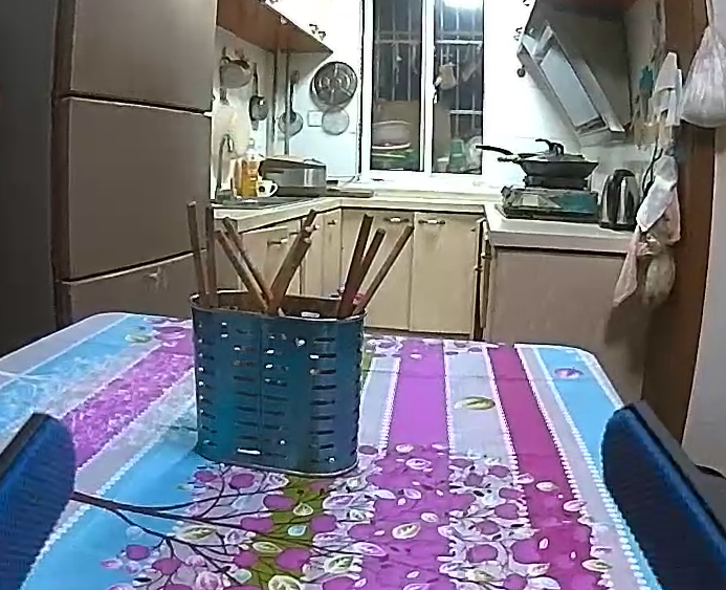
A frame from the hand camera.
[request] What is the direct line distance between pixel <481, 89> and pixel <455, 45>? Measure in inches.
[reply] 12.6 in
[request] Depth to pixel <559, 225>, please. Measure in inches.
[reply] 84.7 in
[request] Pixel <93, 439> — depth? Measure in inches.
[reply] 22.3 in
